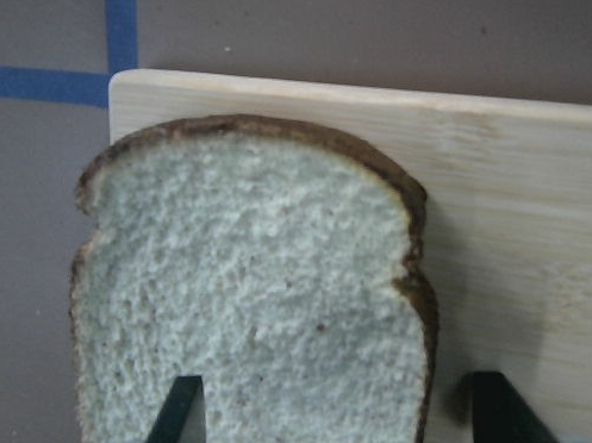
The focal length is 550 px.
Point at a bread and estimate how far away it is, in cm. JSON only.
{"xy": [249, 261], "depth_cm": 13.9}
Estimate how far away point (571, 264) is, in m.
0.132
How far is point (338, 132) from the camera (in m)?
0.133
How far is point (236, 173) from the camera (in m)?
0.133
